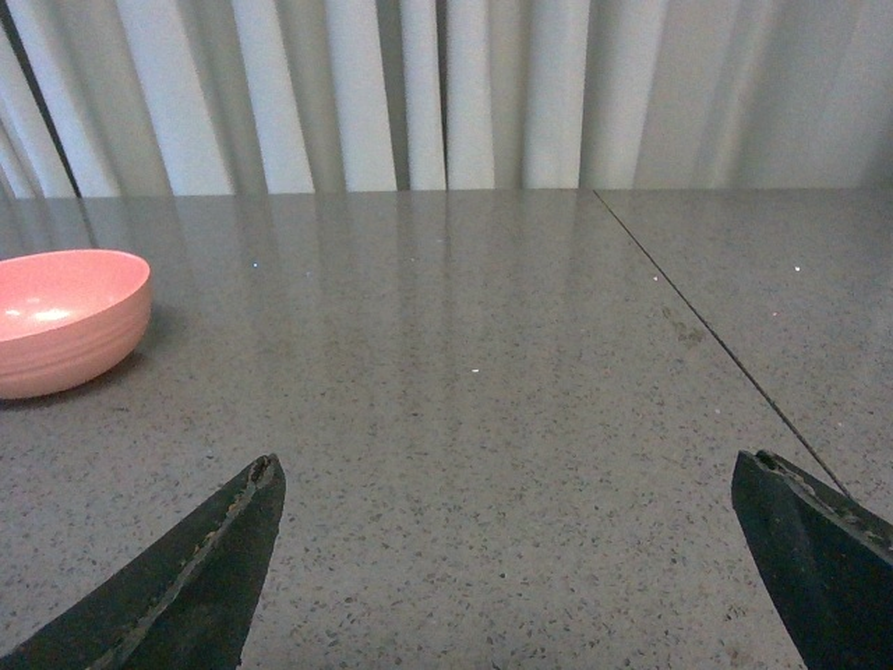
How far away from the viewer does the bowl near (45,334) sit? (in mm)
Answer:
279 millimeters
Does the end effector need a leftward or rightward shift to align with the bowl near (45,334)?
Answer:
left
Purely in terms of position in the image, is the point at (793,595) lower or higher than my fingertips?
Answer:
lower
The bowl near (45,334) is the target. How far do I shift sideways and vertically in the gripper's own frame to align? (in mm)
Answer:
left 213 millimeters, then down 67 millimeters
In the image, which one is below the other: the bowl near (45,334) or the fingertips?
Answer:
the fingertips
